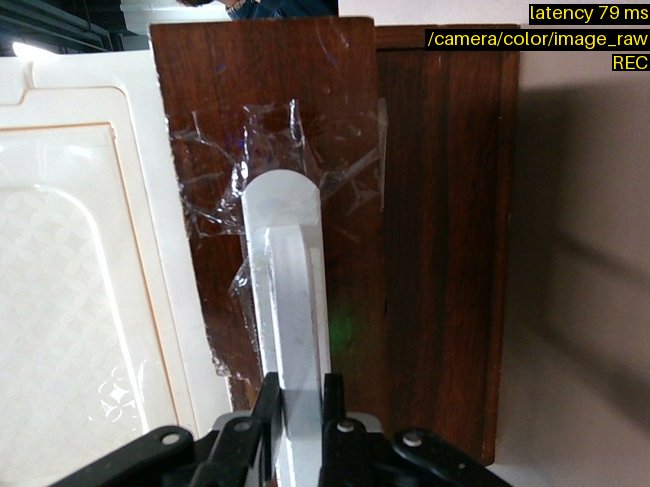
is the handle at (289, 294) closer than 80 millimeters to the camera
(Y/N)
N
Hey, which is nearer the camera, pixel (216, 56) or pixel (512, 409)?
pixel (216, 56)
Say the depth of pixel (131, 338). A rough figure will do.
262 millimeters
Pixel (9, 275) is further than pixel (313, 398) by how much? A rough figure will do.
96 millimeters
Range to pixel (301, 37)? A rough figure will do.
139 millimeters
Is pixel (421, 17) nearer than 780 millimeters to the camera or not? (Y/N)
Y
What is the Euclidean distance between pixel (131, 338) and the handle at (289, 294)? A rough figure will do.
180 millimeters
